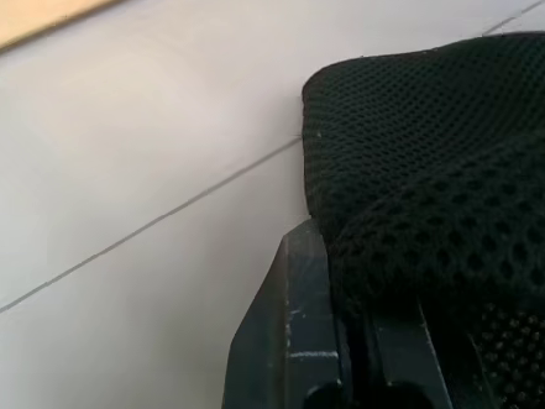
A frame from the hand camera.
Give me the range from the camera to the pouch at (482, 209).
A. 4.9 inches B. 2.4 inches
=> B
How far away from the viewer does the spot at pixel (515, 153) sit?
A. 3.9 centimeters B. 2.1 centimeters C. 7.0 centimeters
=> C
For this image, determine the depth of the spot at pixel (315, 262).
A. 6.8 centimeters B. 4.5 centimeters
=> A
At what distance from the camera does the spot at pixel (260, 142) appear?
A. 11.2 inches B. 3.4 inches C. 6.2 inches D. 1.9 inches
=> C
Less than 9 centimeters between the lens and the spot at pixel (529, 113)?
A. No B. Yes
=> A
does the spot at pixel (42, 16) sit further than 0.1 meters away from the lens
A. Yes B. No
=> A
